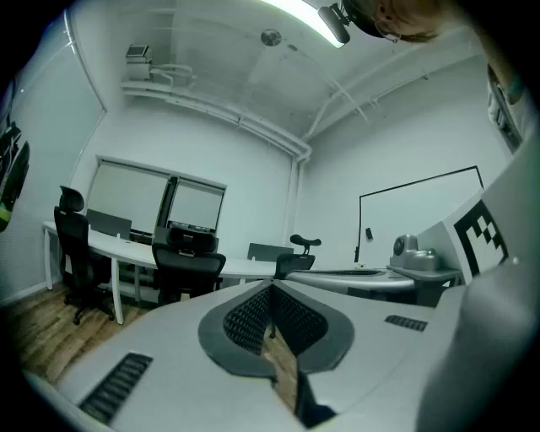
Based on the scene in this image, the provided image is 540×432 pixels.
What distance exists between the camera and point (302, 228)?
2.170 metres

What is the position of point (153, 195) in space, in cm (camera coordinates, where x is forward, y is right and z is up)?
(139.1, -158.7, 30.7)

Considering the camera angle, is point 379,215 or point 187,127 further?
point 187,127

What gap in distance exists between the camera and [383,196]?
1060 millimetres

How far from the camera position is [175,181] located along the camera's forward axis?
5.191 ft

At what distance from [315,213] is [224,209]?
1.413m

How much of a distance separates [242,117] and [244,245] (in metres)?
1.908

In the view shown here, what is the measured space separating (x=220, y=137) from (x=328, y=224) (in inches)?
84.75

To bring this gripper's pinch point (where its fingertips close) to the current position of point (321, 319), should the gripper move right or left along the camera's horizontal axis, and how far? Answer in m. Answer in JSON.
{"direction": "right", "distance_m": 0.024}

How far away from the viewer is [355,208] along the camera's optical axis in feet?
4.911

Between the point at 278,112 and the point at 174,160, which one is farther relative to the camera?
the point at 278,112

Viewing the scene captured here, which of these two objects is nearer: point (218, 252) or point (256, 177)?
point (218, 252)

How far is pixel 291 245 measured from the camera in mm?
2159

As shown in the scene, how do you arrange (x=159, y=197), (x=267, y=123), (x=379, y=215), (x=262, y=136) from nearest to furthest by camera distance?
(x=379, y=215), (x=159, y=197), (x=267, y=123), (x=262, y=136)

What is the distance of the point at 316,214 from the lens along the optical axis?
6.576 ft

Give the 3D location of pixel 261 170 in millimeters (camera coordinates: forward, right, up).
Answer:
(2072, -129, 803)

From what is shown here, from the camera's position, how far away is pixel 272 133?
6.203 ft

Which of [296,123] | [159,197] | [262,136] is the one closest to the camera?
[159,197]

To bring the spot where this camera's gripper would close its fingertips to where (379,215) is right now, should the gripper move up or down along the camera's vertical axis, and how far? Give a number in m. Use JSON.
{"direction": "up", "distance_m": 0.074}

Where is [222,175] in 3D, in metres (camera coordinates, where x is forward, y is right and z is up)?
(1.747, -0.687, 0.608)

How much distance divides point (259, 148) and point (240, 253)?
1.789 m

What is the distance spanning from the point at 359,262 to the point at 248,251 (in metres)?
1.359

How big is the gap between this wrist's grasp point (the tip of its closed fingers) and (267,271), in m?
1.327

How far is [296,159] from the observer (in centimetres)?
231.2

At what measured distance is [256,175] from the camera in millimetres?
2015

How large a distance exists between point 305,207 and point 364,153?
1.281m

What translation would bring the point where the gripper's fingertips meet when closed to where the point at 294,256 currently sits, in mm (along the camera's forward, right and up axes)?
(1107, 232, -335)
